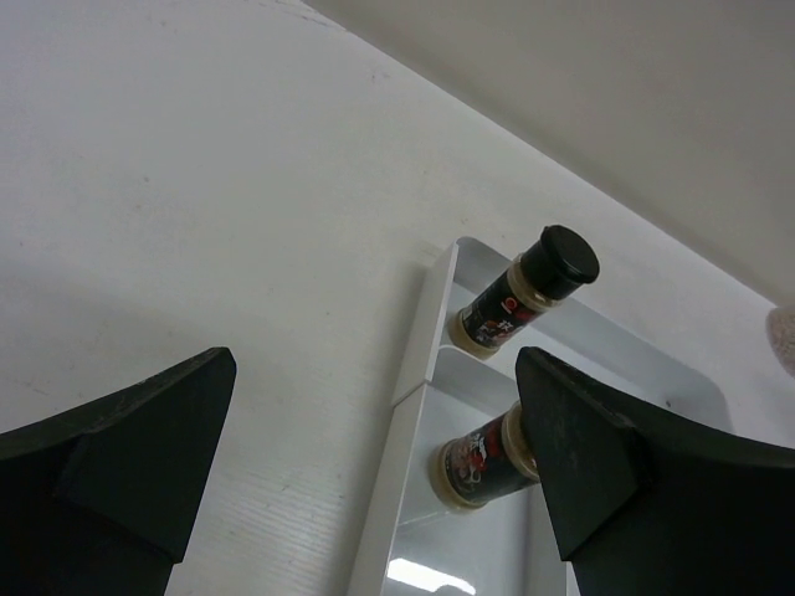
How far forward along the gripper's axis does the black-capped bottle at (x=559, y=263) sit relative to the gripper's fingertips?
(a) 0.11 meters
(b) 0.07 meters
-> a
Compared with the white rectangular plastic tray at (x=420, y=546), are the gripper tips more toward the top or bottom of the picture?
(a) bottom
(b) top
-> b
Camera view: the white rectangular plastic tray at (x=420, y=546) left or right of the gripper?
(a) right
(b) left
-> a
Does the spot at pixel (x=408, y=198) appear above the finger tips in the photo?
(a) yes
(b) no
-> a
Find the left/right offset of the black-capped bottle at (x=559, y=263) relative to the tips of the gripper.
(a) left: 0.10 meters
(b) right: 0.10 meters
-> b
